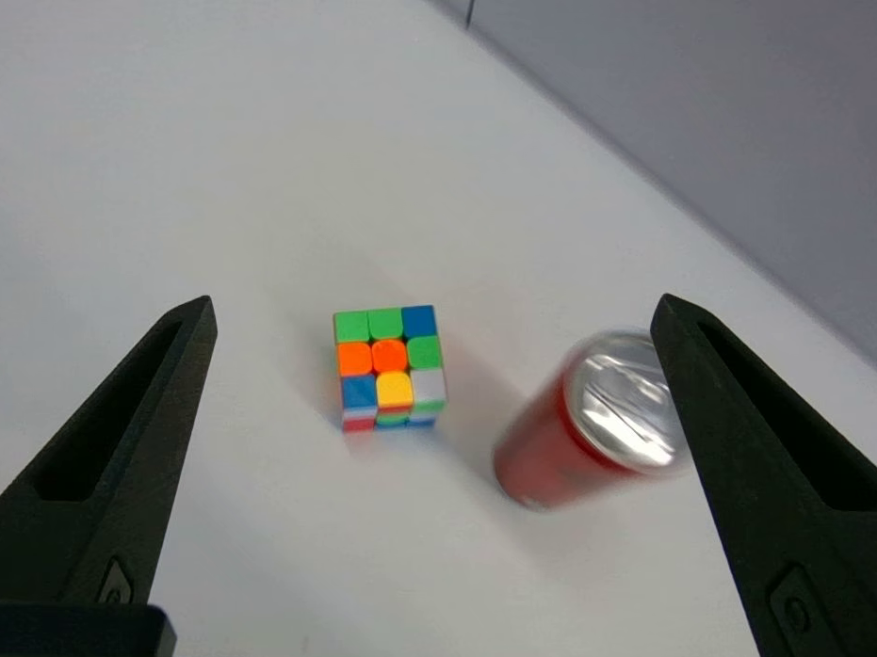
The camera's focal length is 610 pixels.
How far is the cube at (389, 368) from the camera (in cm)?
34.9
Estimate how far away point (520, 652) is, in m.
0.359
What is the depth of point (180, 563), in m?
0.352
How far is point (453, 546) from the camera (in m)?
0.379
